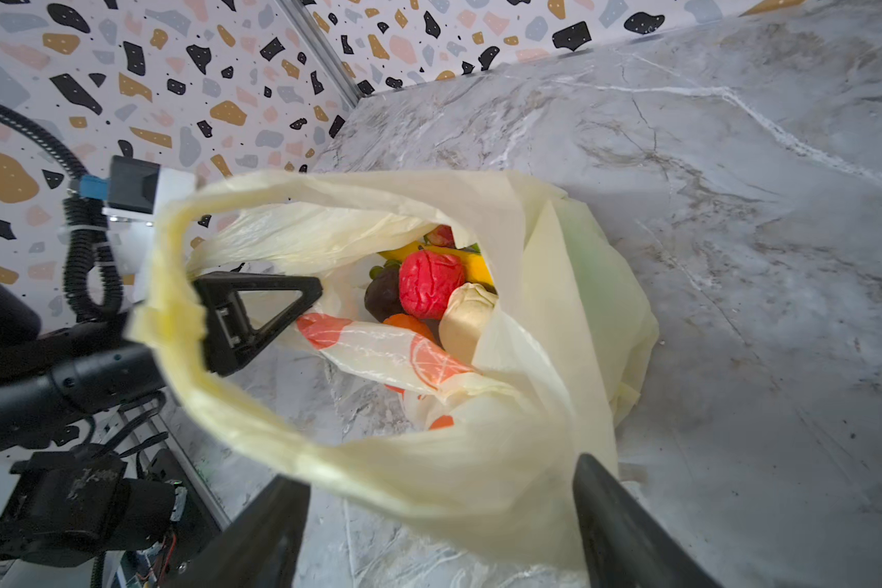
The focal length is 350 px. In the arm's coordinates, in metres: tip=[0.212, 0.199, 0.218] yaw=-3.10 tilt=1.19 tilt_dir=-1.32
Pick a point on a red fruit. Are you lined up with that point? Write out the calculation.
Red fruit: pixel (434, 273)
Where the gripper would land if lowered straight down: (578, 537)
Error right in the picture ≈ -0.078 m
Error up in the picture ≈ 0.192 m
Picture right, in the arm's axes = (cos(yaw), sin(yaw)) = (cos(-3.10), sin(-3.10)) = (-0.999, -0.042)
Picture up, in the arm's axes = (-sin(yaw), cos(yaw)) = (0.042, -0.999)
Move = error right × picture right + error up × picture up = -0.078 × (-0.999, -0.042) + 0.192 × (0.042, -0.999) = (0.086, -0.189) m
Target = tip + move = (0.212, 0.199) + (0.086, -0.189) = (0.298, 0.010) m
Distance to move = √(0.086² + (-0.189)²) = 0.208 m
Lined up (within 0.02 m)? 0.208 ≥ 0.02, so no
